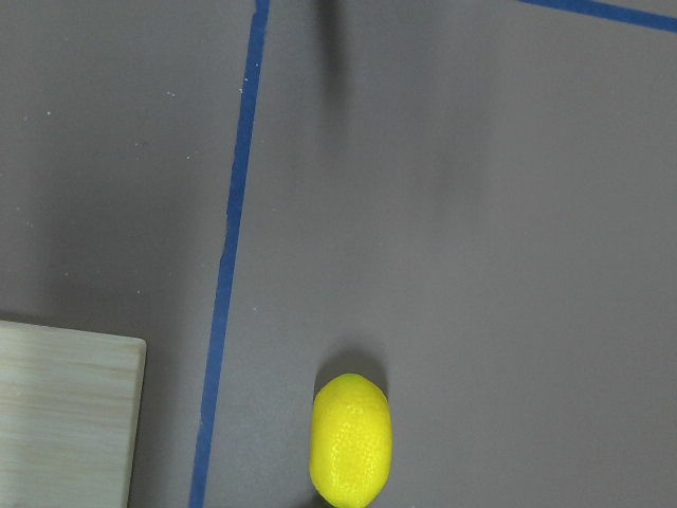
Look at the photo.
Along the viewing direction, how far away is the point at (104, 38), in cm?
approximately 31.0 centimetres

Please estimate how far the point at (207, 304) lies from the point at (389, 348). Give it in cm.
approximately 12.7 centimetres

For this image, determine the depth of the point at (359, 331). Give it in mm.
approximately 335 millimetres

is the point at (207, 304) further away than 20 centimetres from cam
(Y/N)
Y

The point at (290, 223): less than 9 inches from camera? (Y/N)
N

